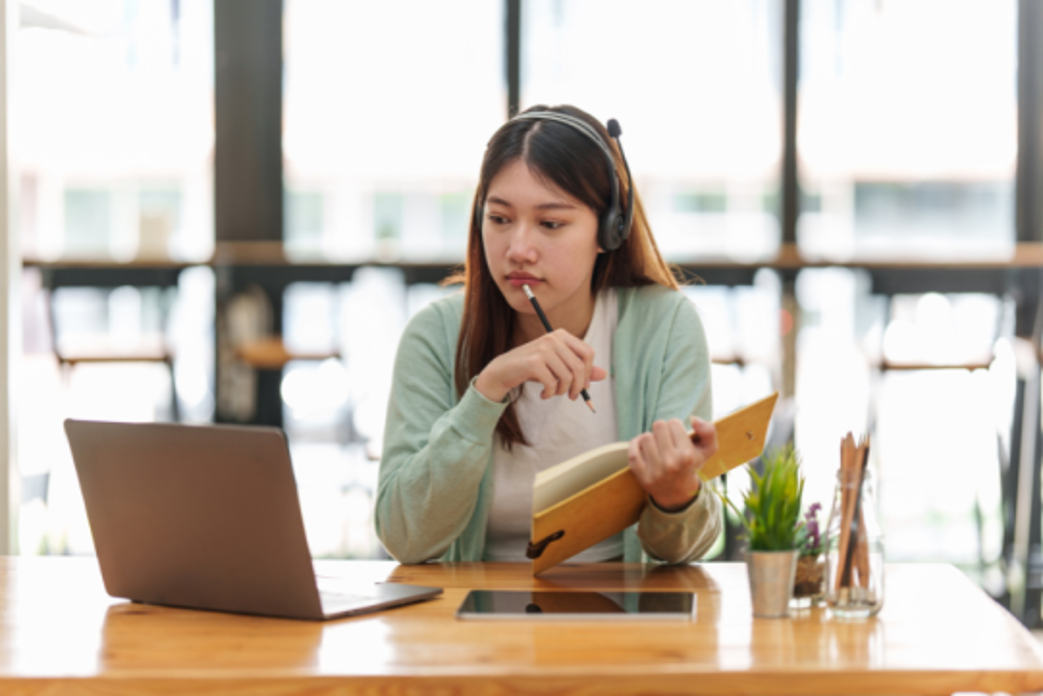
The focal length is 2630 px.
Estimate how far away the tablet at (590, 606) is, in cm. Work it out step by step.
Opposite edges: (461, 605), (695, 603)
Actual span ≈ 25.8 cm
Span in pixels = √((695 - 461)² + (605 - 603)²) = 234 px
Distance from the camera = focal length × actual span / span in pixels = 2630 × 25.8 / 234 = 290.0 cm
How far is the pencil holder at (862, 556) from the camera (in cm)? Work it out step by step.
Opposite edges: (868, 468), (868, 616)
Actual span ≈ 16.1 cm
Span in pixels = 616 - 468 = 148 px
Distance from the camera = focal length × actual span / span in pixels = 2630 × 16.1 / 148 = 286.1 cm
